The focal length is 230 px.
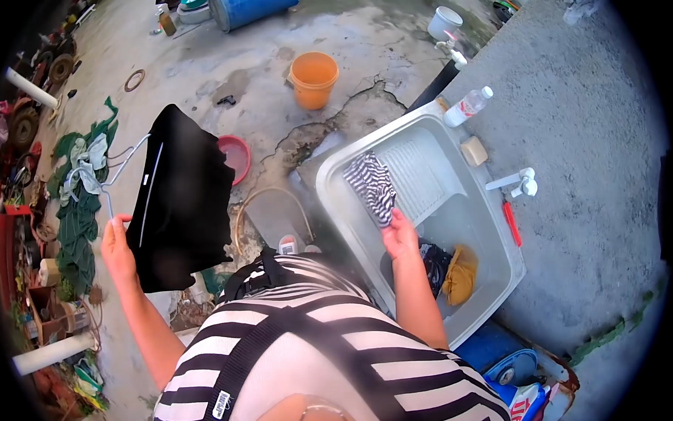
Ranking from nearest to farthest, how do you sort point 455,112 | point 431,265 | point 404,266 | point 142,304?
point 142,304 → point 404,266 → point 455,112 → point 431,265

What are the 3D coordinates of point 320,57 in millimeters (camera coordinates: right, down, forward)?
(-99, -1022, 1277)

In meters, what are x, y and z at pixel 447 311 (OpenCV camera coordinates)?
(0.465, 0.419, 0.799)

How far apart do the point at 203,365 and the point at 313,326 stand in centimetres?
12.2

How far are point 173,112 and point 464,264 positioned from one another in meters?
1.085

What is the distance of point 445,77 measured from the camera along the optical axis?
25.53 inches

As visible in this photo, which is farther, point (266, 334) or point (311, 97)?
point (311, 97)

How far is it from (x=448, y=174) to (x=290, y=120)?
1.337 meters

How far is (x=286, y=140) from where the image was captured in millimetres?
1665

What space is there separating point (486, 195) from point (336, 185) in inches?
21.76

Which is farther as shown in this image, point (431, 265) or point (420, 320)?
point (431, 265)

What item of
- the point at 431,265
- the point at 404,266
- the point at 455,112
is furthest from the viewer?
the point at 431,265

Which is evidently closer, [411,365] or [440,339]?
[411,365]

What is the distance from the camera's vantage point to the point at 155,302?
1.248m

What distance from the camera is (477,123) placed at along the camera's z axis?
0.646m

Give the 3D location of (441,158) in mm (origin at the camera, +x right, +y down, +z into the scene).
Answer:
(389, -191, 767)

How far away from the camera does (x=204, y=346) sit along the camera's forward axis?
17.2 centimetres

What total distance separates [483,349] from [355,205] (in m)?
0.791

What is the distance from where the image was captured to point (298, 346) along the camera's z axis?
0.624ft

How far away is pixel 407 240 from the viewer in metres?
0.509

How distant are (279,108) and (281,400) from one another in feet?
6.050

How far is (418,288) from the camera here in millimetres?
447

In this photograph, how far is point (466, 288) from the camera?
2.642 feet
